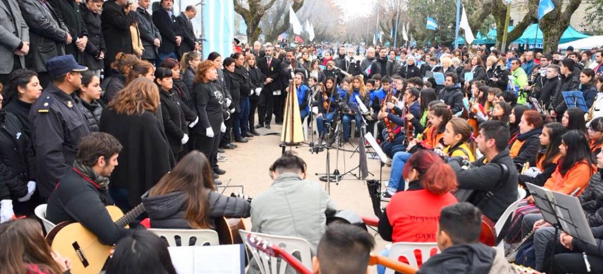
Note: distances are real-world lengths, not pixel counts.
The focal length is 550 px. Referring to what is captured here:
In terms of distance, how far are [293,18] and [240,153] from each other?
1011 cm

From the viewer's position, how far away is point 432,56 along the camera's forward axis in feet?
63.7

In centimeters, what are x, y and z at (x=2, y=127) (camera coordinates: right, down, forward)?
(-249, -8, 456)

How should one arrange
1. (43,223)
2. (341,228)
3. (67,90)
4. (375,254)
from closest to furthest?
(341,228) < (375,254) < (43,223) < (67,90)

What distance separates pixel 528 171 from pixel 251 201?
12.1ft

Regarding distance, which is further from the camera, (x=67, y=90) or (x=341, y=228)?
(x=67, y=90)

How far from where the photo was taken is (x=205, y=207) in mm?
3940

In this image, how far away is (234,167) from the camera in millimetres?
9529

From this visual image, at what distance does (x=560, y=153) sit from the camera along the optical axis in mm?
5756

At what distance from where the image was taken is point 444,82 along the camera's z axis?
1221cm

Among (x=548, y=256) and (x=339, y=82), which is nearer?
(x=548, y=256)

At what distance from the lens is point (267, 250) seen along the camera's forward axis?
3.41m

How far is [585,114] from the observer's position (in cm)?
932

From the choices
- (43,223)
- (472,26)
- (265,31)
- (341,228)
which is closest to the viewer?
(341,228)

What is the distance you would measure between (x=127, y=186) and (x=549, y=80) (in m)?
9.17

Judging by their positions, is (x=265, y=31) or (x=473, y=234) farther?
(x=265, y=31)

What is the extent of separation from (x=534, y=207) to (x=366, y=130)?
20.6ft

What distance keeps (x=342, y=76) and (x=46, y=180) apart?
1095cm

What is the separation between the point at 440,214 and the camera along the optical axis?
3153mm

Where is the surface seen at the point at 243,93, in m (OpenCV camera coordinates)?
(-1.23, -0.91, 11.51)

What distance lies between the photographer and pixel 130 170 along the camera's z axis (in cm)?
530

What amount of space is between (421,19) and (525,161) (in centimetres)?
3709

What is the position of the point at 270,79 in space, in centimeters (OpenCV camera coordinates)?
(-75, -137, 1305)
